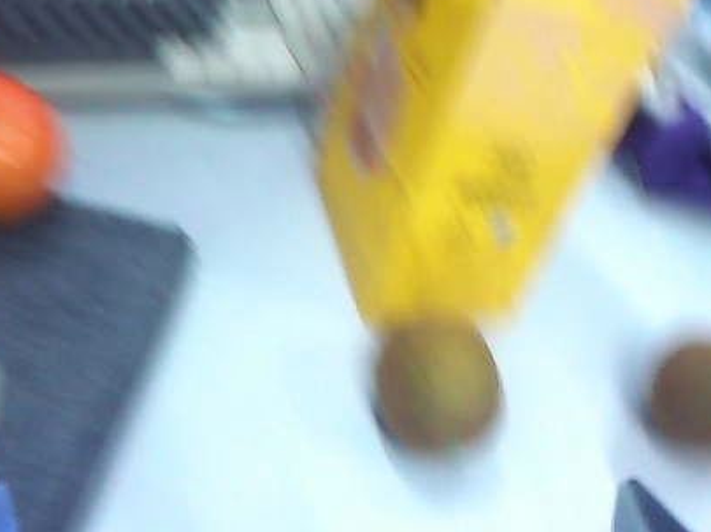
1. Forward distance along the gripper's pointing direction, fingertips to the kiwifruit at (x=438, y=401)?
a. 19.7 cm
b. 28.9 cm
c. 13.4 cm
a
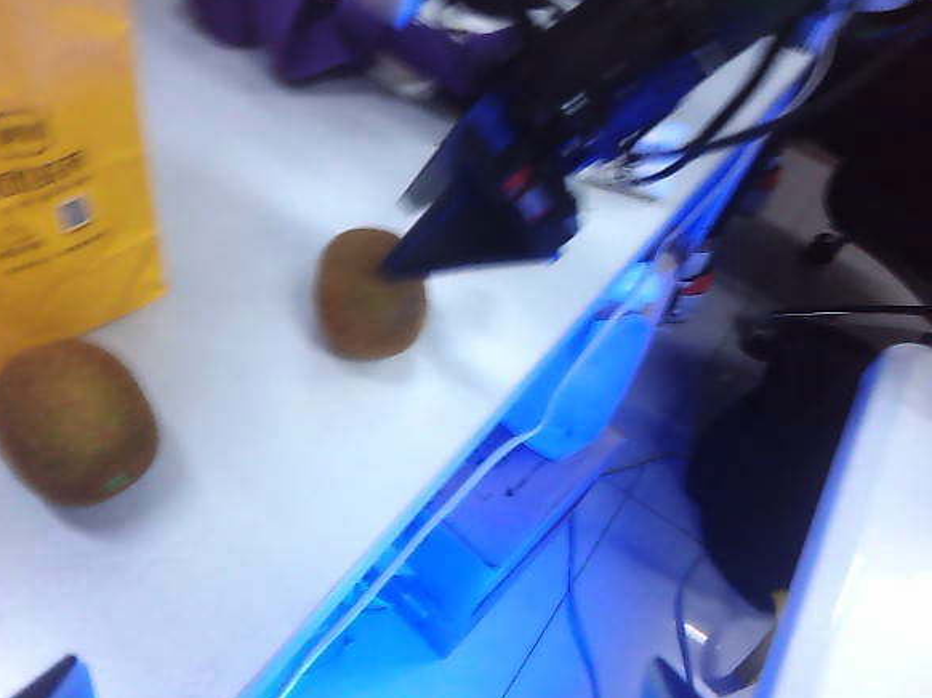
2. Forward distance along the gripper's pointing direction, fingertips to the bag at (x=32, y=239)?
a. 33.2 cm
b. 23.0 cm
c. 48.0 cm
b
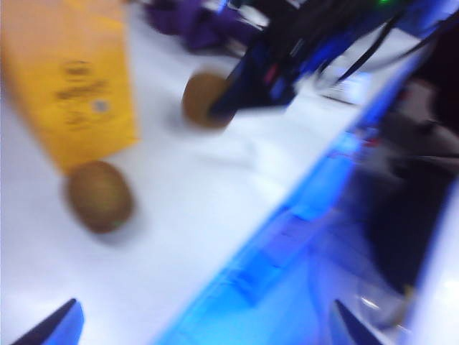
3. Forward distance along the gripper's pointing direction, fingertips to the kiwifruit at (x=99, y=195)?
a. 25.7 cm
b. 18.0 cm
b
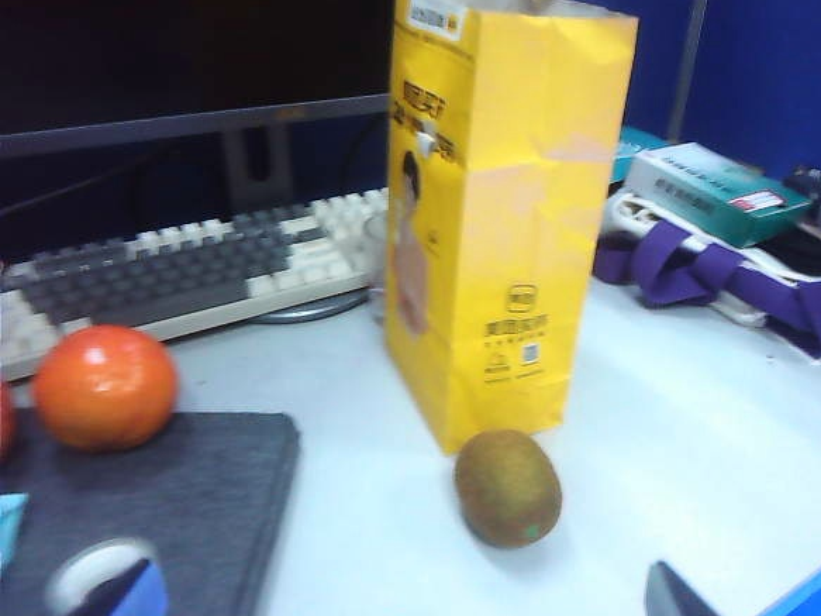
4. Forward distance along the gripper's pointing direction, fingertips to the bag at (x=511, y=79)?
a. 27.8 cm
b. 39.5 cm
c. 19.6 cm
a
